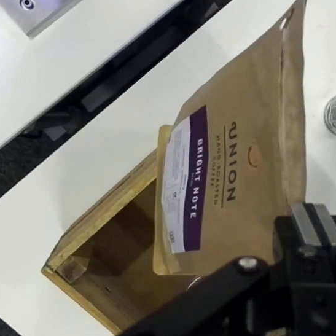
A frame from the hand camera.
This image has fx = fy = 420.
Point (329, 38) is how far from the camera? 59.3 cm
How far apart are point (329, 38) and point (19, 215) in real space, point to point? 49.8 cm
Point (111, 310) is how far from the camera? 49.1 cm
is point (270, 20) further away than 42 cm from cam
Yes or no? Yes
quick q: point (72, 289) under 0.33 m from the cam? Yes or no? No
